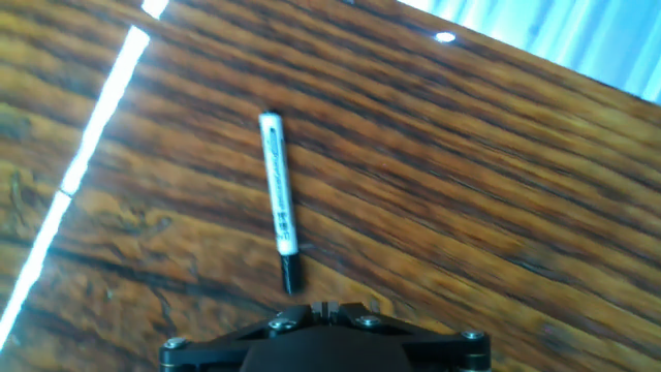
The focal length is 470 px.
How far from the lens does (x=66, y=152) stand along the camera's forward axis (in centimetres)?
37.6

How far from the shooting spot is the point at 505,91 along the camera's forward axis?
0.360m

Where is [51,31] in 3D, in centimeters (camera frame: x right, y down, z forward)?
(-22.5, -12.0, 37.3)

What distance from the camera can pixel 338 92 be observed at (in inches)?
14.38

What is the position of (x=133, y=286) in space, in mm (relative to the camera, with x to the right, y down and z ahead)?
(-161, 85, 377)

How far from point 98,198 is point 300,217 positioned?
0.163 meters

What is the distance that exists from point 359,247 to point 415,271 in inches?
1.87

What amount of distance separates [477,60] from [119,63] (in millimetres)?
281

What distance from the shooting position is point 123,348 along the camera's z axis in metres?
0.380

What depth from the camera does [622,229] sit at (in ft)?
1.176

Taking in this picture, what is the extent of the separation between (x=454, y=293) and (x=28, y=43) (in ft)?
1.289

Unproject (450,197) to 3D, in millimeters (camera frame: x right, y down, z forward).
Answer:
(91, 13, 364)

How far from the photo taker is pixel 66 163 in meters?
0.377

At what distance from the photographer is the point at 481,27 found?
1.179 ft

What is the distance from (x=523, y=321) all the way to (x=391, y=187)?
14.5 cm

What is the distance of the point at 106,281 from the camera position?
379 millimetres

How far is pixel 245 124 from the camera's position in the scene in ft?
1.212

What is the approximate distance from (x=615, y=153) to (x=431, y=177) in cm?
13.9
